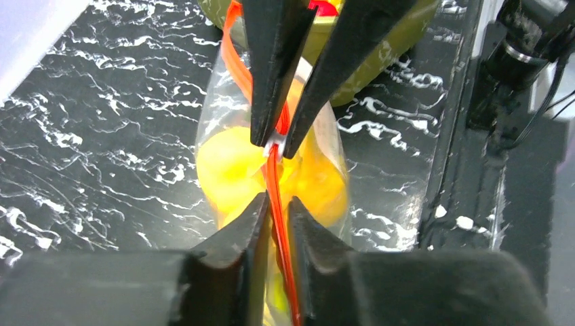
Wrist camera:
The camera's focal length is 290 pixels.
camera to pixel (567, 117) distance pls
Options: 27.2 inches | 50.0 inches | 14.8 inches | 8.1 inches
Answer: 14.8 inches
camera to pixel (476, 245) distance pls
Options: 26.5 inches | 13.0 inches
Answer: 13.0 inches
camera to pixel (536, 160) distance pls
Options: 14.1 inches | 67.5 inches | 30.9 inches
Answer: 14.1 inches
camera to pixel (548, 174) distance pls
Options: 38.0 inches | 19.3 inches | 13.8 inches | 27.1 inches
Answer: 13.8 inches
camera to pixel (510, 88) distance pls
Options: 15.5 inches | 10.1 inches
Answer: 15.5 inches
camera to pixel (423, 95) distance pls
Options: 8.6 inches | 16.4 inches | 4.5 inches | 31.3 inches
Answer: 16.4 inches
